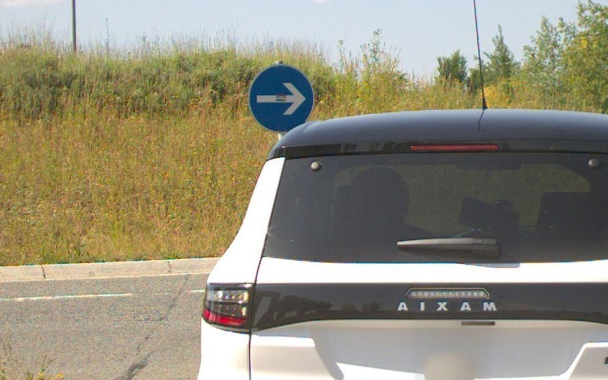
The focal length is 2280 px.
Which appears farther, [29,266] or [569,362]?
[29,266]

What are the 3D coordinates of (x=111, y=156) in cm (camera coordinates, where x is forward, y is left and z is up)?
(2245, 189, 33)

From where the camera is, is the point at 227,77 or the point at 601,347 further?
the point at 227,77

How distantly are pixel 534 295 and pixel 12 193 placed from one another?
618 inches

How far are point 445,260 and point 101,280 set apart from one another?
38.7 ft

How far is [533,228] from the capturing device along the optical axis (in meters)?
5.96

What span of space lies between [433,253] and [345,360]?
36 centimetres

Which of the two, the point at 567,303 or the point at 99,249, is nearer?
the point at 567,303

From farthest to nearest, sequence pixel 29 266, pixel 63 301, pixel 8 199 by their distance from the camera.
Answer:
pixel 8 199
pixel 29 266
pixel 63 301

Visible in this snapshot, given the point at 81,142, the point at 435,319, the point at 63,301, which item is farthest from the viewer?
the point at 81,142

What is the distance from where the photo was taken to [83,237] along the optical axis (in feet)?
65.6

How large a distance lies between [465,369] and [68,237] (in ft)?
46.9

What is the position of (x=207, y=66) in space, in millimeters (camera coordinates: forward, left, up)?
(27011, 1146, 1454)

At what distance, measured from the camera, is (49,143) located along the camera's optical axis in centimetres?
2330

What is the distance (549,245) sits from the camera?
5.91m

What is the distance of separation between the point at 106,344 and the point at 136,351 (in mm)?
408

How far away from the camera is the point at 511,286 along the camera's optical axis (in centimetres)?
589

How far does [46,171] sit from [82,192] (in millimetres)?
802

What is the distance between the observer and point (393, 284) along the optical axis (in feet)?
19.5

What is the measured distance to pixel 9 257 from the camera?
1837 cm

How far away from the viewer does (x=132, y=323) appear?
14.6 m

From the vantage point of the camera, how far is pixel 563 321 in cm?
592

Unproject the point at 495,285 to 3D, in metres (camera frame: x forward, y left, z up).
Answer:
(5.91, -0.49, -0.25)
